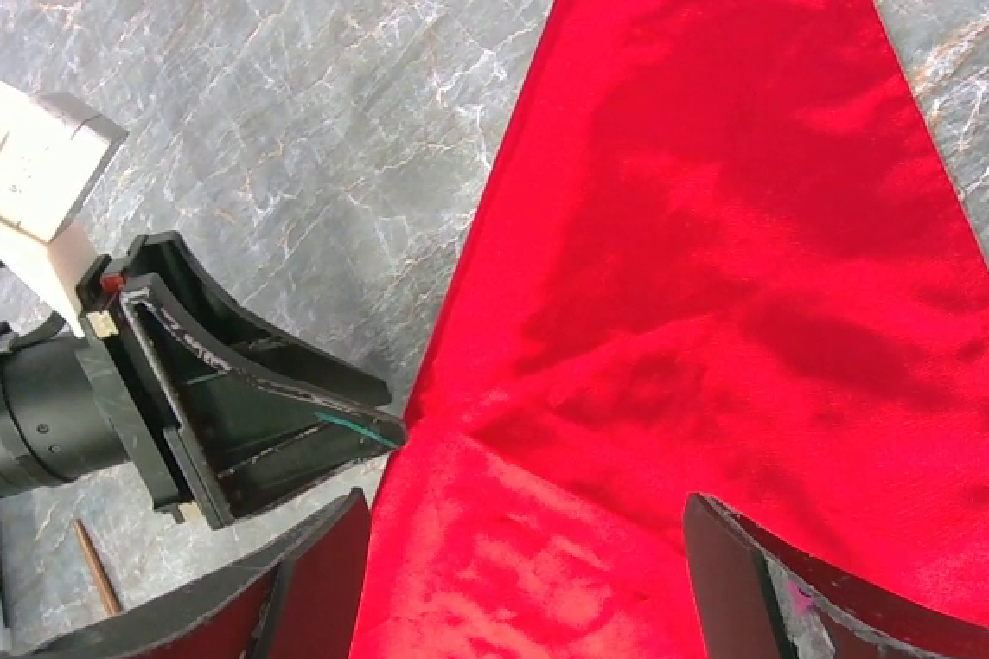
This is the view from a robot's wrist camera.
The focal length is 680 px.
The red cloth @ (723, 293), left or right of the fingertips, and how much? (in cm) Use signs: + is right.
7.6
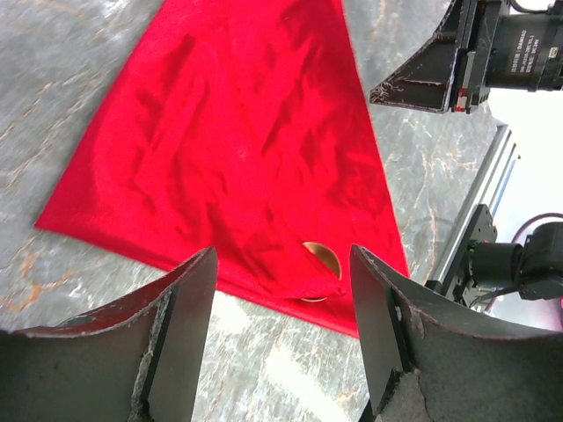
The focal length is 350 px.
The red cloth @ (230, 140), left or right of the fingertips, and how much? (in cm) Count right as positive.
-4.1
